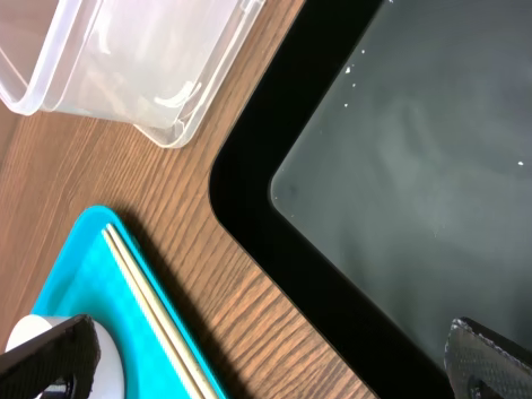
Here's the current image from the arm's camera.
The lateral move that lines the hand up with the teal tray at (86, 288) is 16.8 cm left.
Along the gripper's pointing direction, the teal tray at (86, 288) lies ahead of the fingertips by 19.6 cm.
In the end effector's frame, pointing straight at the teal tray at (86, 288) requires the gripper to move down.
